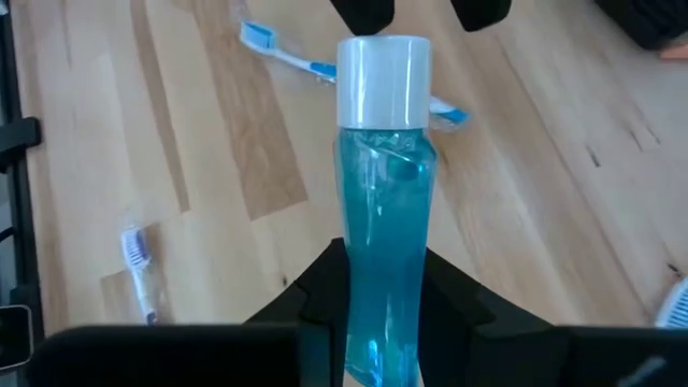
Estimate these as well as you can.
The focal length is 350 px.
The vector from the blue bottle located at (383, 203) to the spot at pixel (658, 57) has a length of 9.9 inches.
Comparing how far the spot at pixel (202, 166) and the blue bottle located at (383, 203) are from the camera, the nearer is the blue bottle located at (383, 203).
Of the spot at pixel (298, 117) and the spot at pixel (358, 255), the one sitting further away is the spot at pixel (298, 117).
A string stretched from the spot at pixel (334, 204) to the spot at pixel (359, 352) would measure 6.2 inches.
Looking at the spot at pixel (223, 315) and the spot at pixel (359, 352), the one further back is the spot at pixel (223, 315).
